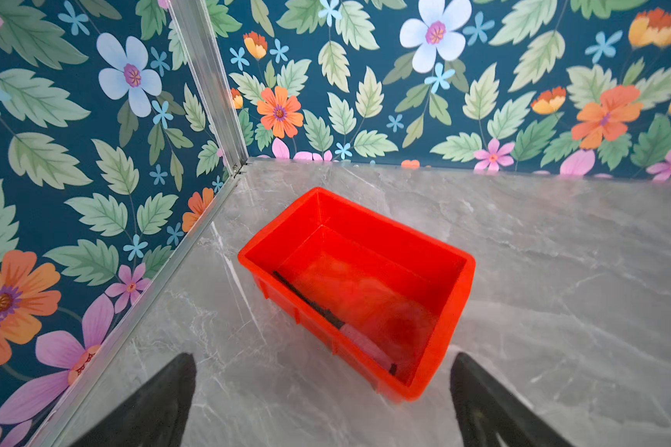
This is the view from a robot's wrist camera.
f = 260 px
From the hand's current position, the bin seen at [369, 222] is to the right.
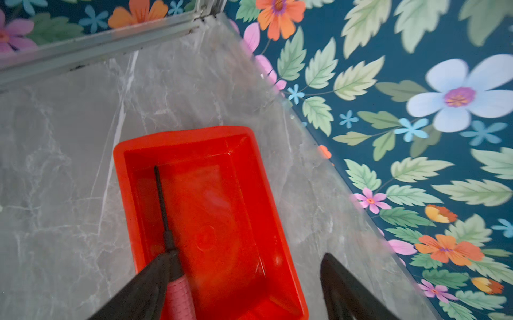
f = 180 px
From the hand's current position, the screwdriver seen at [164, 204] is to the left.
